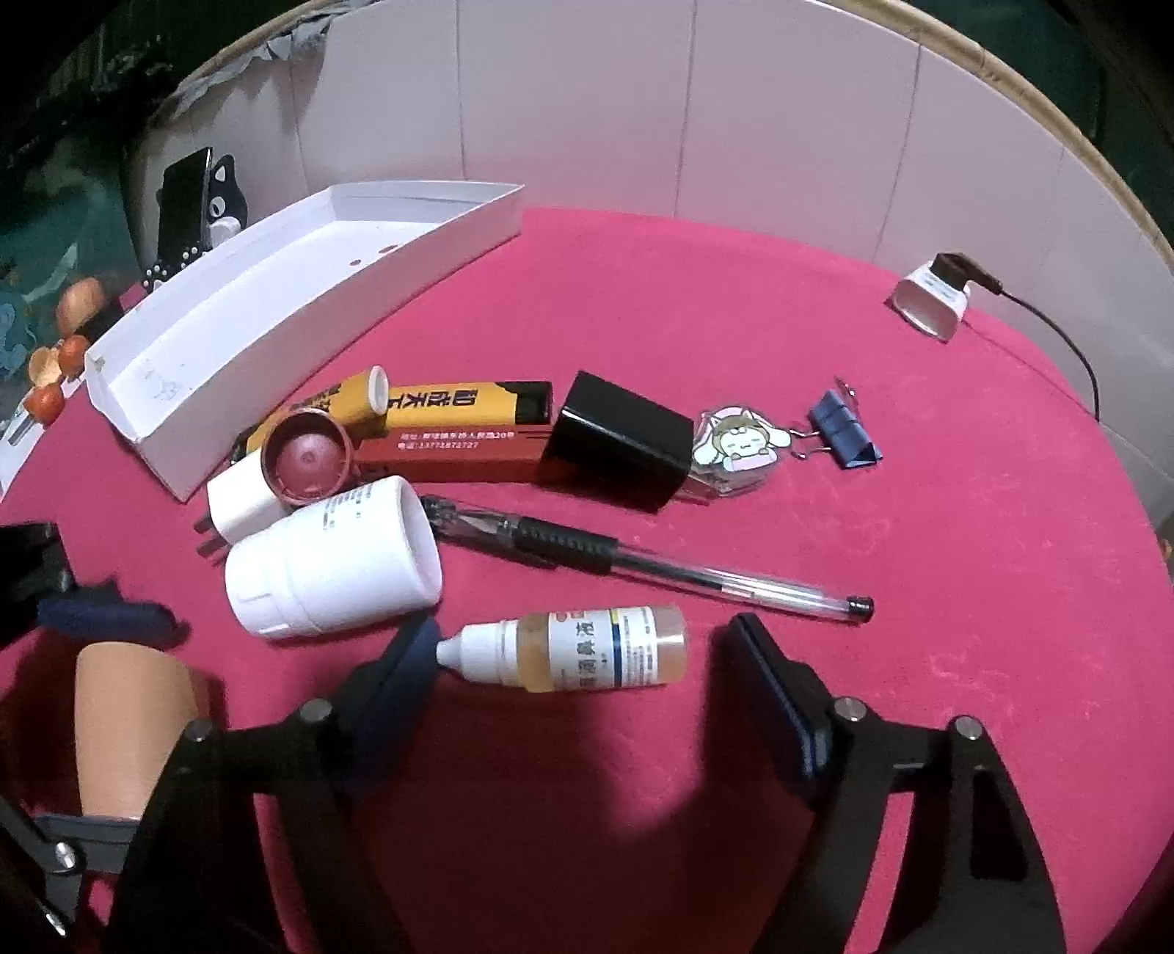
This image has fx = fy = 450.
Which way in the image would the blue binder clip located at (844, 434) need to slide to cover the black charger cube located at (624, 446), left or right?
Left.
Suppose the frame were flipped horizontally; would the small dropper bottle located at (580, 648) then be rightward of the blue binder clip located at (844, 434)?
Yes.
Which has less clearance from the photo's bottom edge, the small dropper bottle located at (580, 648) or the cartoon keychain located at (737, 444)?
The small dropper bottle.
